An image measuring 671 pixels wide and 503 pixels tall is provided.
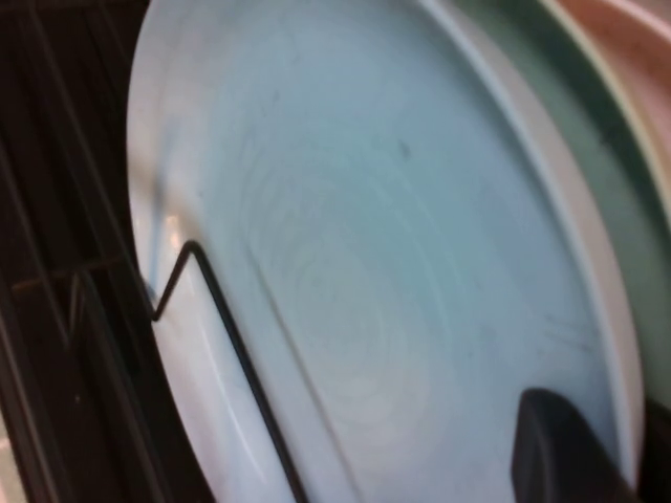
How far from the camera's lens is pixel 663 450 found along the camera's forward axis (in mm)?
94

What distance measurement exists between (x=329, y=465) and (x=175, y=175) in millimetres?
106

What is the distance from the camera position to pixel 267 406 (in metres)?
0.210

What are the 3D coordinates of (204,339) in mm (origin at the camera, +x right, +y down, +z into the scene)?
(-44, 29, 228)

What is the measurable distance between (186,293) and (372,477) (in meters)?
0.094

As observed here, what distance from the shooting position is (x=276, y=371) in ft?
0.668

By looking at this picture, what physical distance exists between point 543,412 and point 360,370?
0.258 ft

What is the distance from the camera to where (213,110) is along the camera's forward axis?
187mm

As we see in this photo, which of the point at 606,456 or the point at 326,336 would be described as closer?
the point at 606,456

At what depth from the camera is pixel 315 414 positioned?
194mm

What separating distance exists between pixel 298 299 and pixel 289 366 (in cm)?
2.5

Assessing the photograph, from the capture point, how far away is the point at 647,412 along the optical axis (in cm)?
10.1

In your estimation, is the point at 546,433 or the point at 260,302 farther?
the point at 260,302

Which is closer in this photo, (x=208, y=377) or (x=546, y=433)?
(x=546, y=433)

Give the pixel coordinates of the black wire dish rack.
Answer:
(64,314)

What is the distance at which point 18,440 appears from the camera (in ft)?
0.744

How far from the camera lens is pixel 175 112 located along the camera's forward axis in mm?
195

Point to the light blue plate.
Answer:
(367, 262)

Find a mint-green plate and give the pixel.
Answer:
[587, 125]

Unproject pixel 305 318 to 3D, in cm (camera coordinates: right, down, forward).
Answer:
(-0.6, 1.8, 18.7)
